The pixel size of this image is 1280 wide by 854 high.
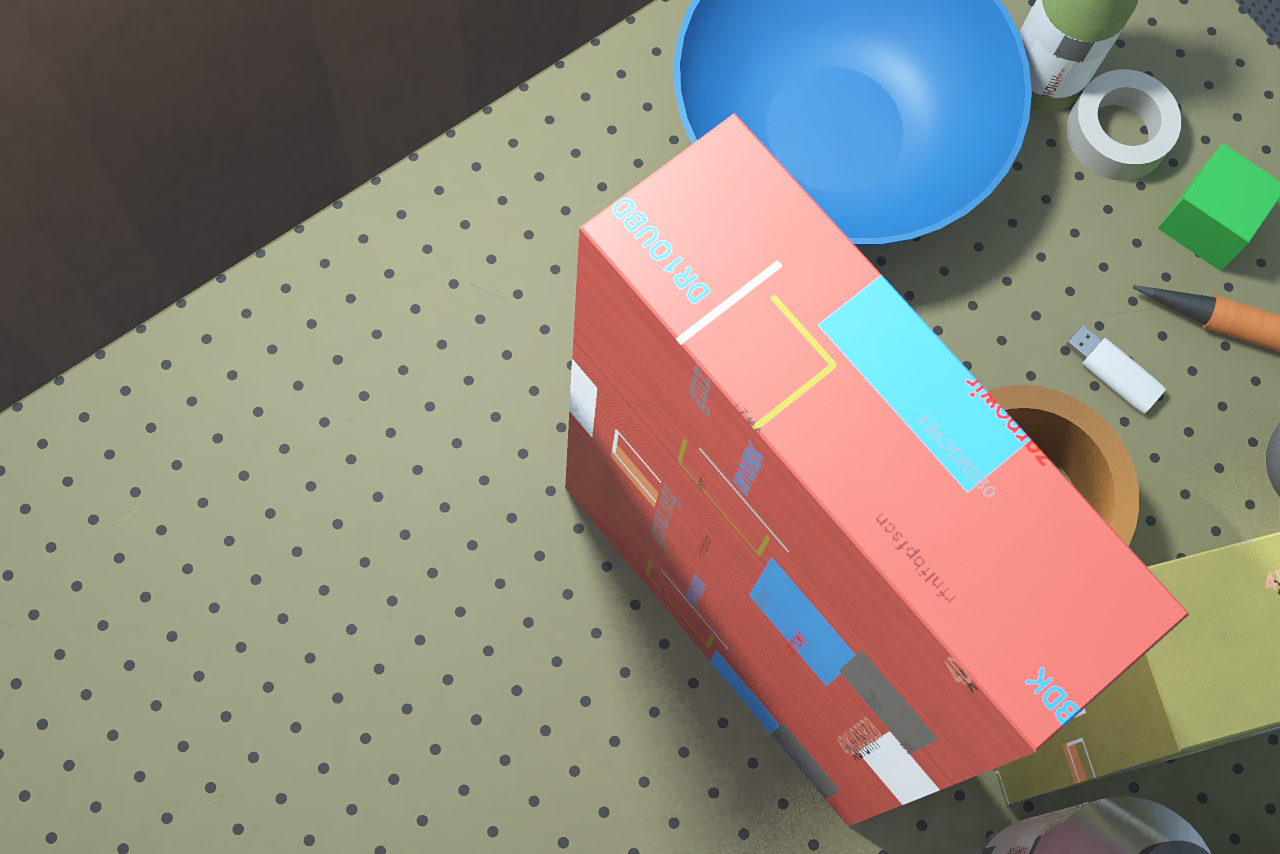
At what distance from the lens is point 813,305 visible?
0.510 meters

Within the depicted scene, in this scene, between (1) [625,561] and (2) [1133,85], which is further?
(2) [1133,85]

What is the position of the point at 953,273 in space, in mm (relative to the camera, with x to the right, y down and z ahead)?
(153, -75, 846)

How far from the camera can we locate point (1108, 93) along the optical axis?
33.85 inches

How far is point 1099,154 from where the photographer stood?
2.788 feet

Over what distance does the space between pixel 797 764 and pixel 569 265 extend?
25.9cm

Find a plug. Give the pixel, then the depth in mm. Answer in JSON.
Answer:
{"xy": [1116, 369], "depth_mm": 828}

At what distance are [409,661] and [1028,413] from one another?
11.82 inches

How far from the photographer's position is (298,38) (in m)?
1.052

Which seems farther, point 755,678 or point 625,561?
point 625,561

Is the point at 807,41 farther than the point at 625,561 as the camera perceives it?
Yes

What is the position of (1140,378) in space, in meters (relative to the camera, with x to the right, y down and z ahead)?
(0.239, -0.023, 0.827)

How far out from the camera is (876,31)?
86.8cm

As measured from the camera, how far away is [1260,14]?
4.377 feet

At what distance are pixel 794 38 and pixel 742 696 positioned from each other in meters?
0.330

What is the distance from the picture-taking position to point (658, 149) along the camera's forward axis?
33.72 inches

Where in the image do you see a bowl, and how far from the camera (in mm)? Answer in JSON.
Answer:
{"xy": [865, 101], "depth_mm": 866}

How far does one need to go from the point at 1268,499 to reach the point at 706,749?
29.4 centimetres

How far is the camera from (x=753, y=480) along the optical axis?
0.534 m
